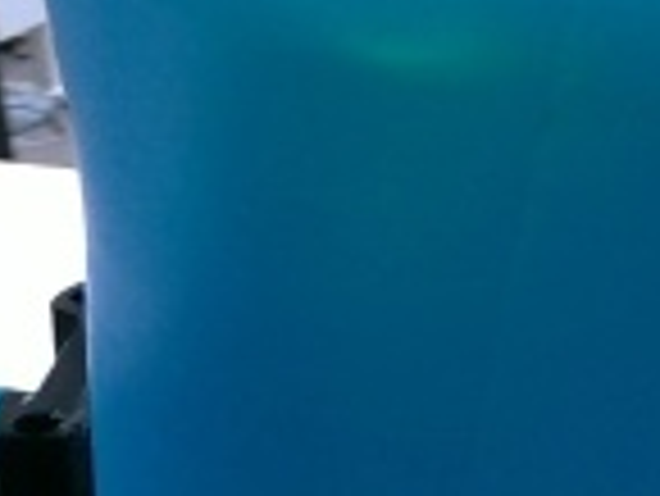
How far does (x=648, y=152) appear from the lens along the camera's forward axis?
0.156ft

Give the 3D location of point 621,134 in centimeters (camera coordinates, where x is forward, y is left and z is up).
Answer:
(4.7, -1.4, 0.5)

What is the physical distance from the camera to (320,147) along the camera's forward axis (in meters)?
0.048

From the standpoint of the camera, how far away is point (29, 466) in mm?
79

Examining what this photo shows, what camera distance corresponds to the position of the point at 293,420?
0.056m

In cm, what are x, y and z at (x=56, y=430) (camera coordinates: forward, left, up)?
(8.1, 2.3, -1.5)

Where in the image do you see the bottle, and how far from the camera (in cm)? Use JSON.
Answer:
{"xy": [512, 325], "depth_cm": 5.2}

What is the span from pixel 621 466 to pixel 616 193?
0.058ft

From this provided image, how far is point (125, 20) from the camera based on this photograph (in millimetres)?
50

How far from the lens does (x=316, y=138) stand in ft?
0.157

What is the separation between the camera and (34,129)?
2.774m

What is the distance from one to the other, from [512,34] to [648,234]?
1.3 cm

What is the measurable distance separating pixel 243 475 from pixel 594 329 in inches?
0.88

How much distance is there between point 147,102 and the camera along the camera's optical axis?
0.168ft
